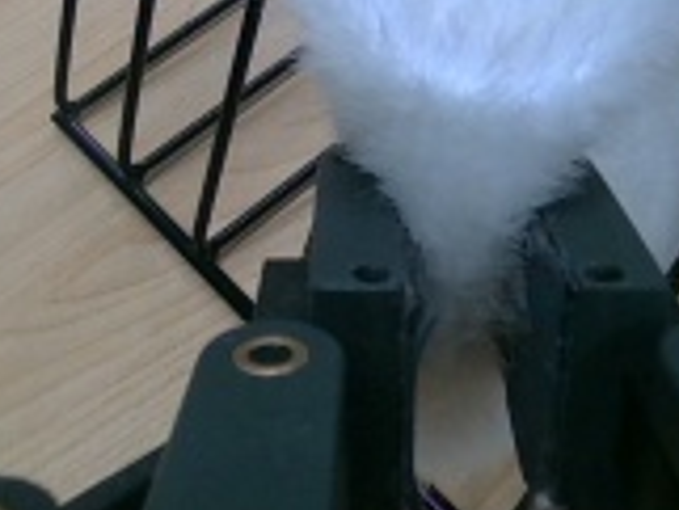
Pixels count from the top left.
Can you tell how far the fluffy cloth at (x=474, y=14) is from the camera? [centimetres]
9.0 cm.
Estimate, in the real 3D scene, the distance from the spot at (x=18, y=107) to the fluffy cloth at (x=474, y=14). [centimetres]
19.3 cm.
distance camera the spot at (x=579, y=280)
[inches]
3.0 in.
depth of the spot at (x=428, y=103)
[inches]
3.5 in.
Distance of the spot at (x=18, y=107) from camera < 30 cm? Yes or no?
Yes.
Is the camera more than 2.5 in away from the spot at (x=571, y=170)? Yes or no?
Yes.
